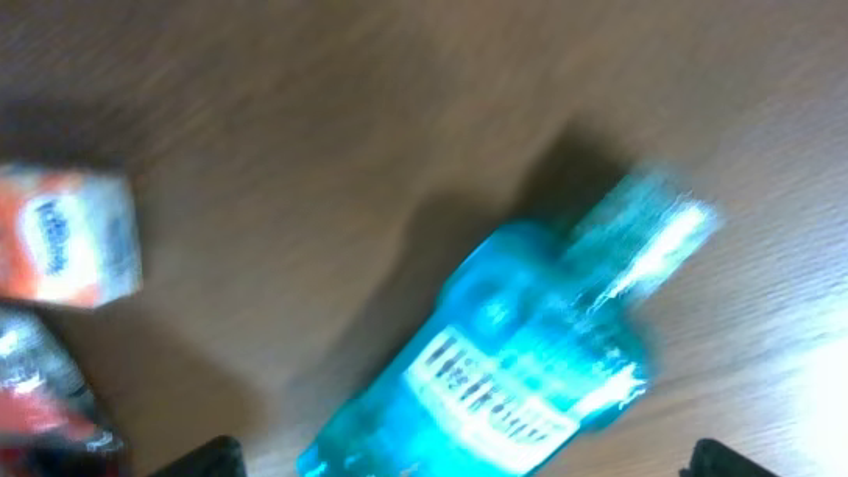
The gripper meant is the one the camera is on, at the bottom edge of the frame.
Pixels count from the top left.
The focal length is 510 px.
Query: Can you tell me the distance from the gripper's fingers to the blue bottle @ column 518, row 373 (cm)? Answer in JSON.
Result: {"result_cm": 7.2}
